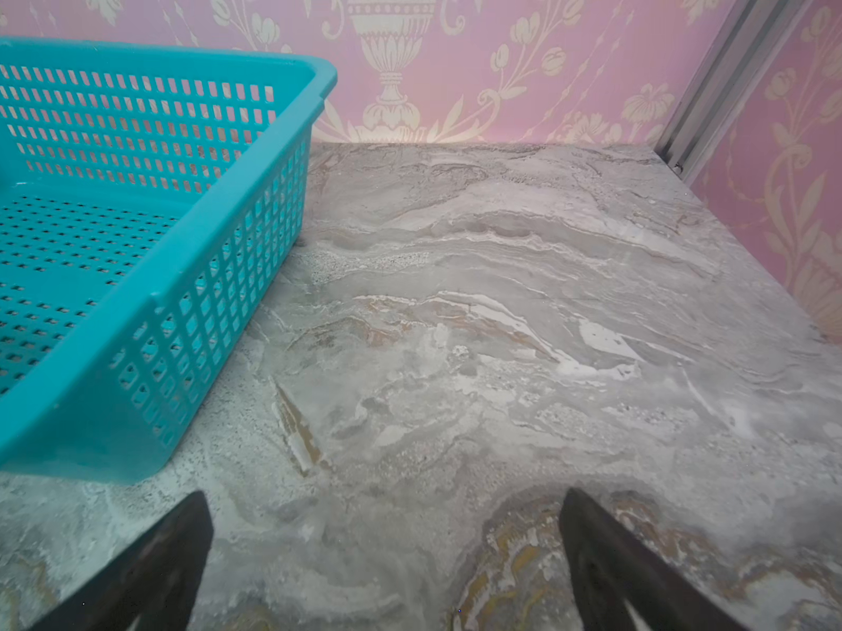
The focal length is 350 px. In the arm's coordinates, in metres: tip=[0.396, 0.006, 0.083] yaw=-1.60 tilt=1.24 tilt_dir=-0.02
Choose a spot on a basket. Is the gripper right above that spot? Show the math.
Basket: at (90, 176)
Spot straight below the gripper: (383, 572)
Gap right in the image ≈ -0.265 m
Gap up in the image ≈ 0.270 m
Image right, in the arm's axes = (cos(yaw), sin(yaw)) = (cos(-1.60), sin(-1.60)) = (-0.029, -1.000)
Image up, in the arm's axes = (-sin(yaw), cos(yaw)) = (1.000, -0.029)
Move = gap right × image right + gap up × image up = -0.265 × (-0.029, -1.000) + 0.270 × (1.000, -0.029) = (0.278, 0.257) m
Target = tip + move = (0.396, 0.006) + (0.278, 0.257) = (0.674, 0.263) m
Distance to move = √(0.278² + 0.257²) = 0.379 m
Lined up (within 0.02 m)? 0.379 ≥ 0.02, so no
